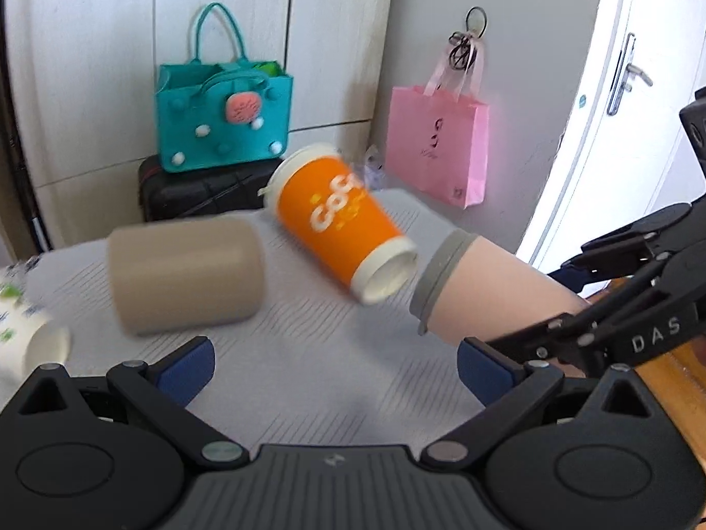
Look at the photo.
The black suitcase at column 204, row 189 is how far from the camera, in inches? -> 30.8
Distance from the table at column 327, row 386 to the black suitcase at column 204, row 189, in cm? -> 64.0
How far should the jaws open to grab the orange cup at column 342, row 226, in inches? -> 2.9
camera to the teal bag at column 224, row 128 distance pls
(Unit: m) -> 0.745
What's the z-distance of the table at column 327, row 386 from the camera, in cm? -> 24.5
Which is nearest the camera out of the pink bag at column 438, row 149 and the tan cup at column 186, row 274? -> tan cup
